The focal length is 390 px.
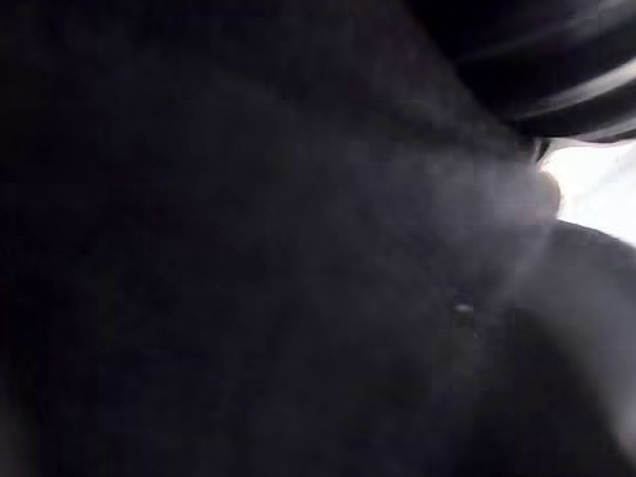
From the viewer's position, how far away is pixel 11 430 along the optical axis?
3.6 cm

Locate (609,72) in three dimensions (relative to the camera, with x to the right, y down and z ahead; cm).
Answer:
(4.6, -2.6, 5.9)

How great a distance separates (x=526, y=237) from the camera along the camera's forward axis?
0.228 ft

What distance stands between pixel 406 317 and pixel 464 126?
34mm

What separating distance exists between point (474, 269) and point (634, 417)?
3.3 cm

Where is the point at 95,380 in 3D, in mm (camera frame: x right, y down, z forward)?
(-21, 13, 39)

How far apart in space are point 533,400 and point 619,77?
53 mm

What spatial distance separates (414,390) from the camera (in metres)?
0.050

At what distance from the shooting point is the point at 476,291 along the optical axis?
0.203 feet

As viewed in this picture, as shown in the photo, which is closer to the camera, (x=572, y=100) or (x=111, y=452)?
(x=111, y=452)

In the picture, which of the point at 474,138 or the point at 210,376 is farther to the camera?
the point at 474,138

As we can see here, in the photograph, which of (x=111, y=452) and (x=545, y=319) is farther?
(x=545, y=319)

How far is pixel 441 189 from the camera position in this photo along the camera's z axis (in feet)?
0.203

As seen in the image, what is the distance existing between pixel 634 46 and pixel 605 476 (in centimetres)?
6.4

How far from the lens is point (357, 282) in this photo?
5.2cm

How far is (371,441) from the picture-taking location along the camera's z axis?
0.045 m

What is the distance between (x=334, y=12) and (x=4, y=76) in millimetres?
36

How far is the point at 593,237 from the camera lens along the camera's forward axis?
0.074 meters

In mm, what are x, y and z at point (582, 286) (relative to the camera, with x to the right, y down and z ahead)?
(46, 8, 64)

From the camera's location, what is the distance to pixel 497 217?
66 mm
